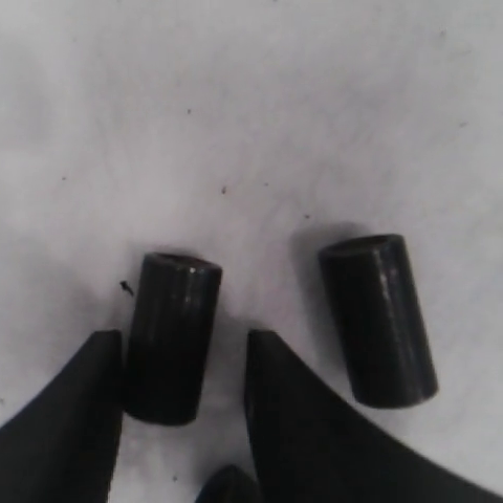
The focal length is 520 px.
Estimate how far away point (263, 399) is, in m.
0.100
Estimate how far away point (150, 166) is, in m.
0.118
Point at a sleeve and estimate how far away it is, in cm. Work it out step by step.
Pixel: (170, 336)
Endpoints: (129, 331), (209, 346)
Apparent span = sqrt((209 - 129)**2 + (346 - 331)**2) = 81 px
Physical span ~ 1.7 cm
Distance from the camera = focal length * physical span / apparent span = 520 * 1.7 / 81 = 10.9 cm
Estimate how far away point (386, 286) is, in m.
0.105
